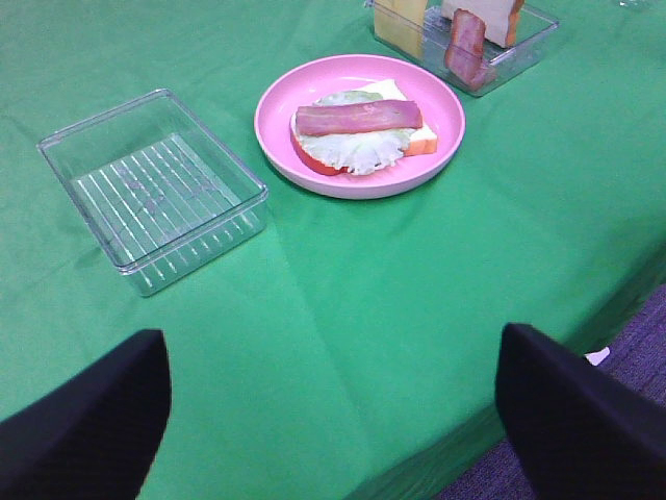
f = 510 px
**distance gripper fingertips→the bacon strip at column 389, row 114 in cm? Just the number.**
42.3

